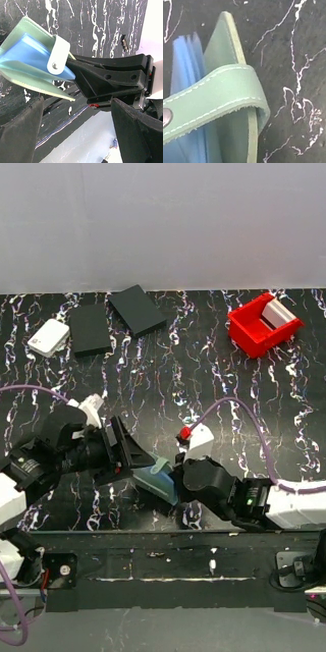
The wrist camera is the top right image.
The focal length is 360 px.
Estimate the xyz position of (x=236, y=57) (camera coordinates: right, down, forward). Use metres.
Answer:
(-0.003, -0.010, 0.155)

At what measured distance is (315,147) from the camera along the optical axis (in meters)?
0.193

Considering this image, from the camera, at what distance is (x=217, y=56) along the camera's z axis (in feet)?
0.554

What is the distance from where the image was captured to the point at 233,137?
0.465 ft

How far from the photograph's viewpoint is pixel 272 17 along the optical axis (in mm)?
221

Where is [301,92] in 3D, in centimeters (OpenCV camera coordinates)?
(3.2, 0.6, 20.4)

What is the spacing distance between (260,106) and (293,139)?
7.4 centimetres

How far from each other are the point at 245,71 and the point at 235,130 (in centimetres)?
2.3

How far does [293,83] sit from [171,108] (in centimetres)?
9.3

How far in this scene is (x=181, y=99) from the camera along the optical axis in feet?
0.433

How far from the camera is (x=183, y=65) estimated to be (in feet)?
0.514

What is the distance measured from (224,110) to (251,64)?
0.308 feet

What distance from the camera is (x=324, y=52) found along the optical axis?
0.207 m

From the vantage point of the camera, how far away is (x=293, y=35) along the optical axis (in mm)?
214

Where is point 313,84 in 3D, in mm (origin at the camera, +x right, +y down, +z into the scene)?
(38, 2, 203)

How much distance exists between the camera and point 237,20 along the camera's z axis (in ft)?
0.741
